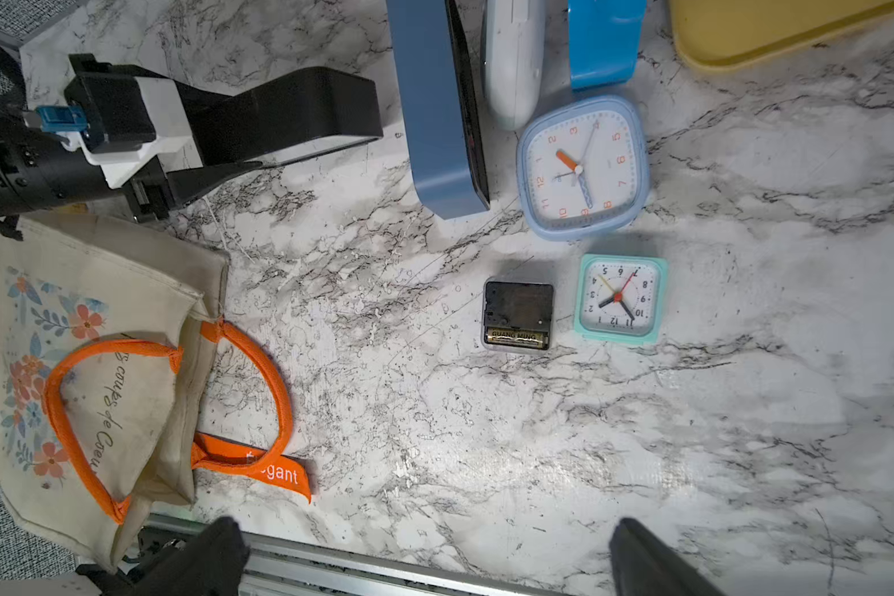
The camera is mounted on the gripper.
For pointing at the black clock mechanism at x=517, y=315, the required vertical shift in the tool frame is down.
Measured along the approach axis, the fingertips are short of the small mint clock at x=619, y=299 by 21 cm.
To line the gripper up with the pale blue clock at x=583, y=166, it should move 12 cm to the right and 6 cm up.
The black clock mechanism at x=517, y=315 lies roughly 25 cm from the fingertips.
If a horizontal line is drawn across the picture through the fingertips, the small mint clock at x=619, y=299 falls above it.
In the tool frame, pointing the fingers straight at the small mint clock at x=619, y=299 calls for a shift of 15 cm to the right and 3 cm down.
